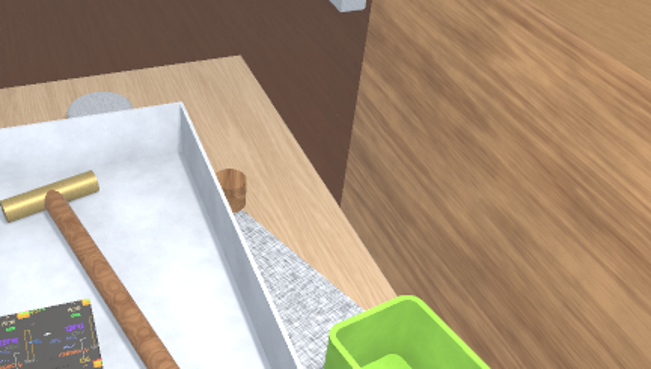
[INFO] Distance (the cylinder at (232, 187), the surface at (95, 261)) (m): 0.179
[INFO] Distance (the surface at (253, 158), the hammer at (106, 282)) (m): 0.289
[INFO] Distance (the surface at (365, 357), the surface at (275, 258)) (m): 0.163
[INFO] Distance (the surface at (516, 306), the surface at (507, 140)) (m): 0.216
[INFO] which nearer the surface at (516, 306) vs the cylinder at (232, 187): cylinder at (232, 187)
